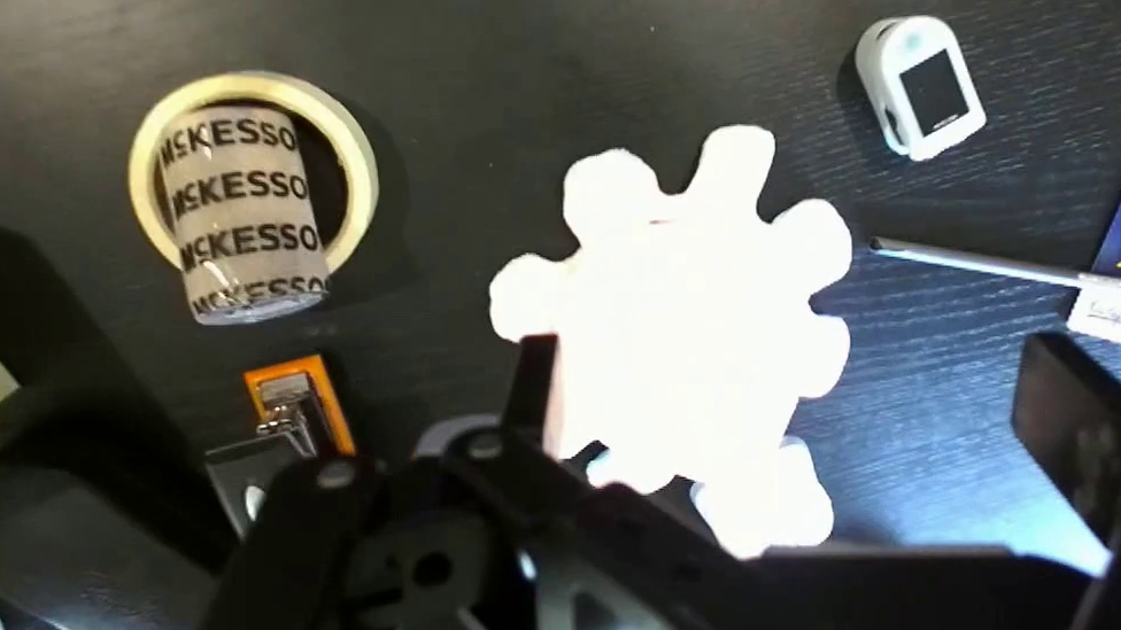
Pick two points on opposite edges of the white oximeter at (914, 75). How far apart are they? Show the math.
Real size ≈ 6.3 cm
Opposite edges: (891, 19), (945, 149)
Apparent size = √((945 - 891)² + (149 - 19)²) = 141 px
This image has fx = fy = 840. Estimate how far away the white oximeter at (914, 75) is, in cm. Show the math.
Depth = focal length · real size / apparent size = 840 · 6.3 / 141 = 37.5 cm
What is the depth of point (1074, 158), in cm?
42.6
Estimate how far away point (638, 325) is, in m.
0.398
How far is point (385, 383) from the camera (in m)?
0.409
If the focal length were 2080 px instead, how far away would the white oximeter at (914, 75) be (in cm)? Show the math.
Depth = focal length · real size / apparent size = 2080 · 6.3 / 141 = 92.9 cm
